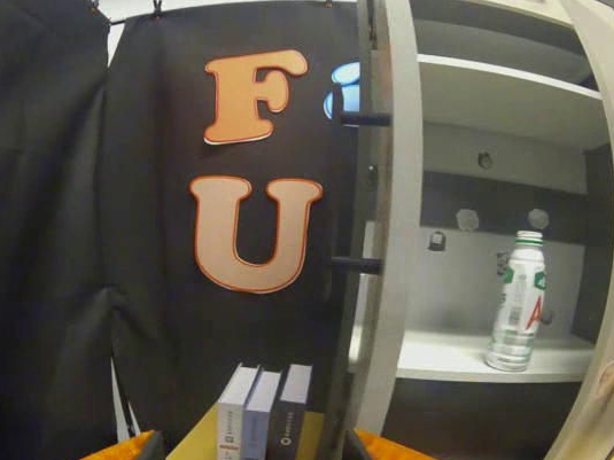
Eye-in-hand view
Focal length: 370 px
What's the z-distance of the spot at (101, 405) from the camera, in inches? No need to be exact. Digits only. 30
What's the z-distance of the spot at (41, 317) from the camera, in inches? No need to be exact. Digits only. 25
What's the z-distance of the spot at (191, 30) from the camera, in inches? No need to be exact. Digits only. 37
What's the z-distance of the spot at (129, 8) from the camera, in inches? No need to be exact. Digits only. 37
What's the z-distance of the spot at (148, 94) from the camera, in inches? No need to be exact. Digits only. 36
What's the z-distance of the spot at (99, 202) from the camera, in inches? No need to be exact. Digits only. 33
